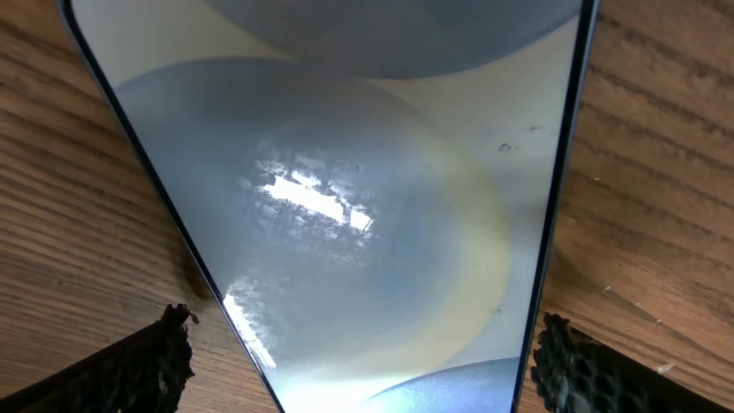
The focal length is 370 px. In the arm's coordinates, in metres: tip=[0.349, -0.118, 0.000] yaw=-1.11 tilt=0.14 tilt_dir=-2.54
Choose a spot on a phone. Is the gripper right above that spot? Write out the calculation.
Phone: pixel (348, 126)
Where the gripper would land: (364, 317)
Offset right in the picture ≈ -0.004 m
Offset up in the picture ≈ 0.055 m
Picture right, in the arm's axes = (cos(yaw), sin(yaw)) = (cos(-1.11), sin(-1.11)) = (0.445, -0.896)
Picture up, in the arm's axes = (-sin(yaw), cos(yaw)) = (0.896, 0.445)
Move = offset right × picture right + offset up × picture up = -0.004 × (0.445, -0.896) + 0.055 × (0.896, 0.445) = (0.048, 0.028) m
Goal = tip + move = (0.349, -0.118) + (0.048, 0.028) = (0.397, -0.090) m
Distance to move = √(0.048² + 0.028²) = 0.056 m
Lined up (within 0.02 m)? 0.056 ≥ 0.02, so no
